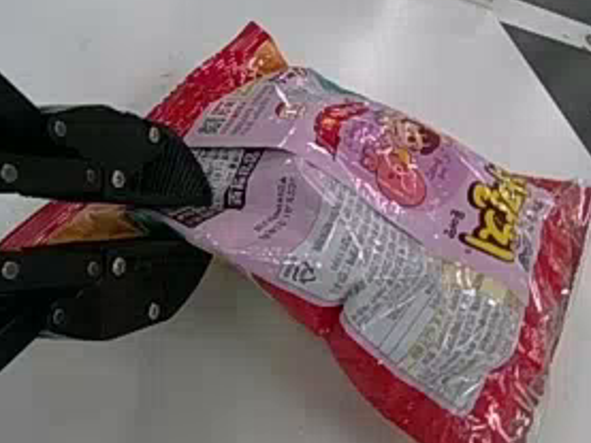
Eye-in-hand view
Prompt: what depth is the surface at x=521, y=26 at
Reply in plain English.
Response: Approximately 2957 millimeters.

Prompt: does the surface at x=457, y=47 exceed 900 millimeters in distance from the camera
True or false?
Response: false

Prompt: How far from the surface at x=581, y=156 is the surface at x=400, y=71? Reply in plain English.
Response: About 192 millimeters, straight-line.

